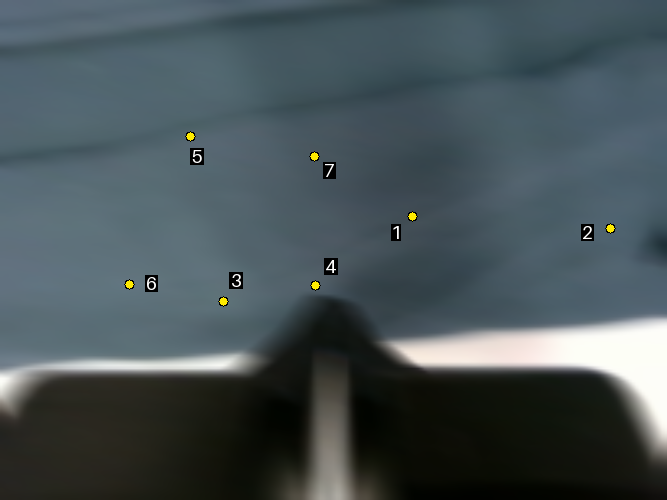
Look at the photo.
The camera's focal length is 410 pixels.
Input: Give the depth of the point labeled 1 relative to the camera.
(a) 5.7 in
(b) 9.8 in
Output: a
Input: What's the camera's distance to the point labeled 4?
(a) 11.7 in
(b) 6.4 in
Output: b
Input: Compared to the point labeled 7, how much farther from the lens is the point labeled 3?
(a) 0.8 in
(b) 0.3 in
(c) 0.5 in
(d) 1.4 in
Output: d
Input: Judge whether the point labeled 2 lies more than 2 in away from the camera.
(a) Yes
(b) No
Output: a
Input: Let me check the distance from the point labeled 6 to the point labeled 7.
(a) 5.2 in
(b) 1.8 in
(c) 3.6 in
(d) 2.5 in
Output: c
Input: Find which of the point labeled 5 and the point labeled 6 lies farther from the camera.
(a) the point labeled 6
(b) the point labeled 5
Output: a
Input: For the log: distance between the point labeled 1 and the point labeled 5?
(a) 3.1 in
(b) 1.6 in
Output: a
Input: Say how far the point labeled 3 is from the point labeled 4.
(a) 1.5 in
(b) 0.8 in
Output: a
